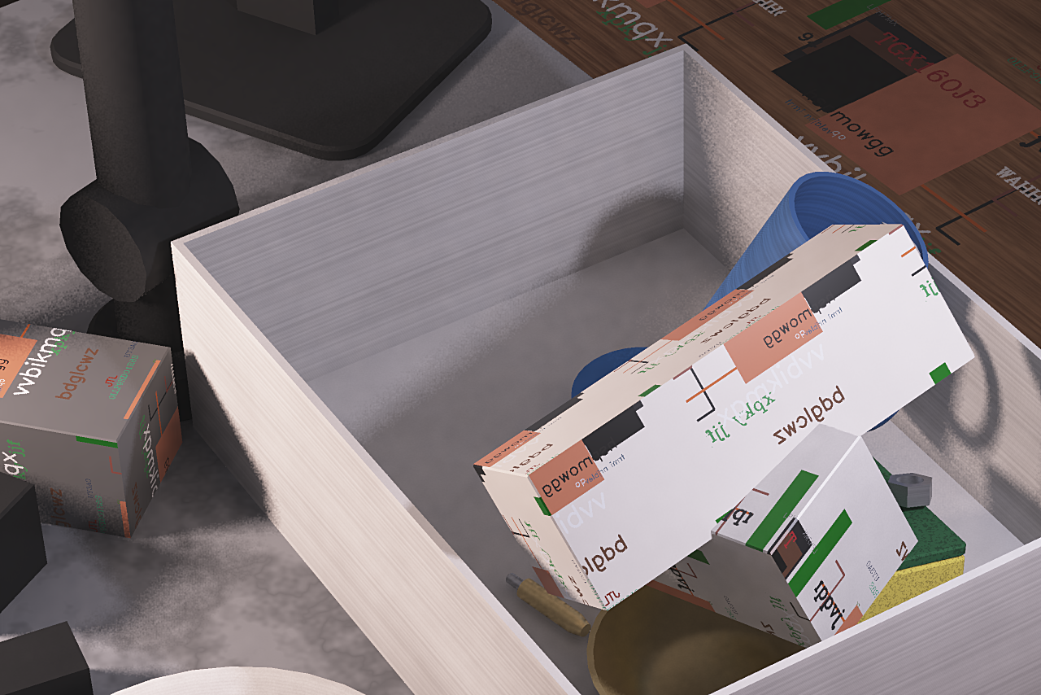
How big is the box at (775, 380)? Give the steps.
Real span ≈ 21.5 cm
Endpoints: (522, 549), (930, 277)
Span in the image = √((930 - 522)² + (549 - 277)²) = 490 px
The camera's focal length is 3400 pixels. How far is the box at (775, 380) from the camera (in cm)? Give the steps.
Distance from the camera = focal length · real span / span in the image = 3400 · 21.5 / 490 = 149.2 cm
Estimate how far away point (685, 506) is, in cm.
145.7
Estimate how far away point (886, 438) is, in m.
1.70
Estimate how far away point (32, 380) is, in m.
1.66
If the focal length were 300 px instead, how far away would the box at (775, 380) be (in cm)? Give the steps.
Distance from the camera = focal length · real span / span in the image = 300 · 21.5 / 490 = 13.2 cm
